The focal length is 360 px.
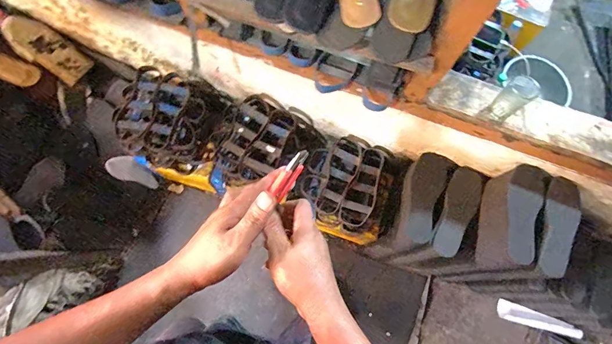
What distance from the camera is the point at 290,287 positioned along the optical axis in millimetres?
367

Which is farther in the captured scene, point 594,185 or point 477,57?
point 477,57

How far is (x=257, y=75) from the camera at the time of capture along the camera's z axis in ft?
3.457

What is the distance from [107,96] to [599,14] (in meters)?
2.207

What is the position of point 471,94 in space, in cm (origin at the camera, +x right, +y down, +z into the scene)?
(39.8, -18.7, 87.8)

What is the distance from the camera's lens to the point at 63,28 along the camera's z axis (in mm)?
1090

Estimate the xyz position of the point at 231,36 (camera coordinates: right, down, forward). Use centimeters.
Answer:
(-17.9, -32.8, 88.1)

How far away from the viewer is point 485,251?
101.2 cm

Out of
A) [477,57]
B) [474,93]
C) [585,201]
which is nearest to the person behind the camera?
[474,93]

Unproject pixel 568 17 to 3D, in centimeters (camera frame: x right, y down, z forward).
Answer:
(126.2, -74.2, 175.3)

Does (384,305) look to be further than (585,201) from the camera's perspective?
Yes

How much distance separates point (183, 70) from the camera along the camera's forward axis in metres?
1.116

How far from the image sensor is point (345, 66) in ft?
2.836

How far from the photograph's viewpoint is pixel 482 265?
3.361 feet

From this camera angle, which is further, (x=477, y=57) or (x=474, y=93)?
(x=477, y=57)

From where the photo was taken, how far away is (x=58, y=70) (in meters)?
1.112

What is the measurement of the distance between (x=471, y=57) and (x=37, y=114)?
1402 mm

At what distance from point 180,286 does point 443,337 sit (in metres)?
1.227

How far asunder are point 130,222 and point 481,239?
117.1cm

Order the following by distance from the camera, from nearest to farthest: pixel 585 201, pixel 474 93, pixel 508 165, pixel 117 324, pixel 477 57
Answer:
pixel 117 324
pixel 474 93
pixel 508 165
pixel 585 201
pixel 477 57

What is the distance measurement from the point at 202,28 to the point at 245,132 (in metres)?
0.288

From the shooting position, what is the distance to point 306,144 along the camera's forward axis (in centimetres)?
119.8

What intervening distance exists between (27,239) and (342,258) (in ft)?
3.298
